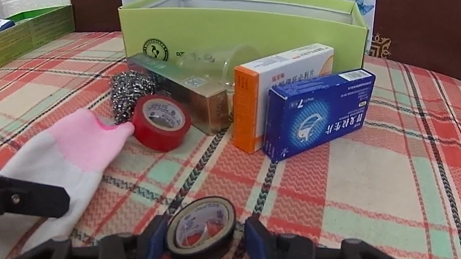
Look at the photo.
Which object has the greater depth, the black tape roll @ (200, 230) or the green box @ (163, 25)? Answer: The green box.
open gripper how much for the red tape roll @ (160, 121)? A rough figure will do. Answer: ~44 mm.
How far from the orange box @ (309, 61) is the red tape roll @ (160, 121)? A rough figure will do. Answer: ~130 mm.
